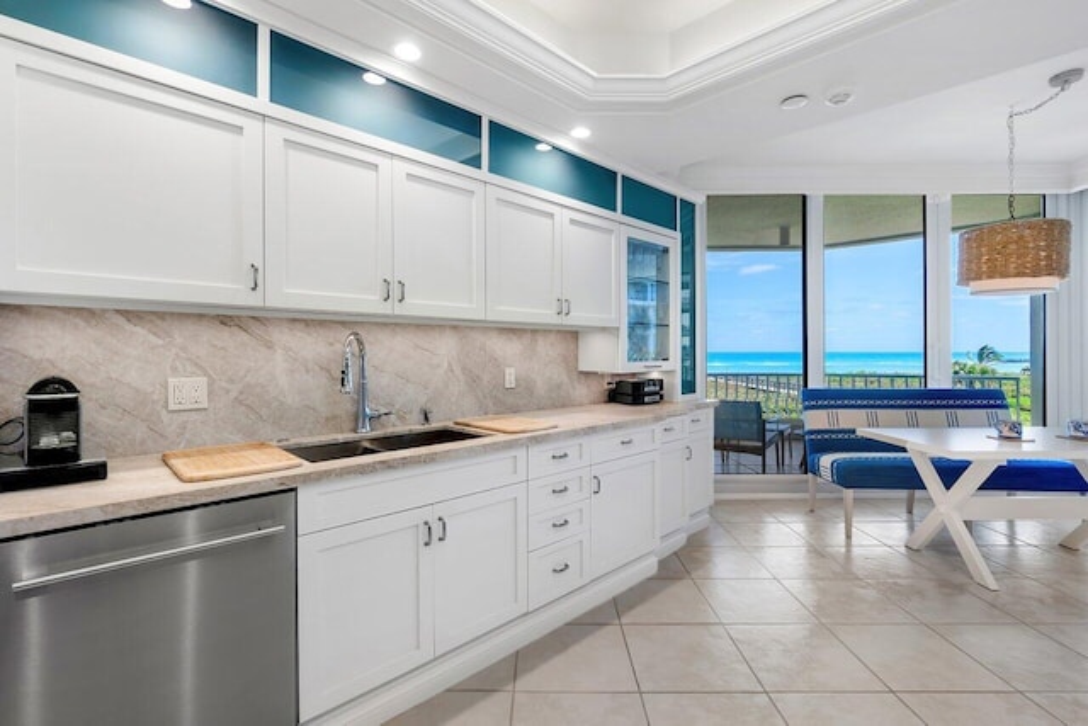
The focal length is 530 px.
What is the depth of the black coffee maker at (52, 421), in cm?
145.9
